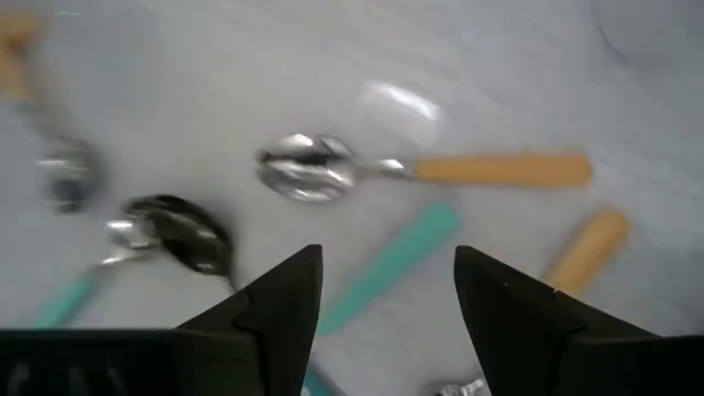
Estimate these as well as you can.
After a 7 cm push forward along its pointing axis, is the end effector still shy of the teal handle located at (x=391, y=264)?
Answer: Yes.
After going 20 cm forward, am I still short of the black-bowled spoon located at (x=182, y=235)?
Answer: No.
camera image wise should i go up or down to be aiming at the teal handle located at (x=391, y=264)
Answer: down
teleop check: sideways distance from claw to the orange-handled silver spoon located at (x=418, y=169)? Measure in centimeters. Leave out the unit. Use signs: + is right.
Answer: 2.7
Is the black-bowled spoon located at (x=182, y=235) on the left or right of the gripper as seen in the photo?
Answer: left
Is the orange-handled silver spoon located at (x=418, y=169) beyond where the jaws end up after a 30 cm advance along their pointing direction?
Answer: No.
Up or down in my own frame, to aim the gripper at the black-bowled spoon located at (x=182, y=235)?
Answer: down
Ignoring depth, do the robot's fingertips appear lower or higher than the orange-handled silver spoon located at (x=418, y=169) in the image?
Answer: Lower.
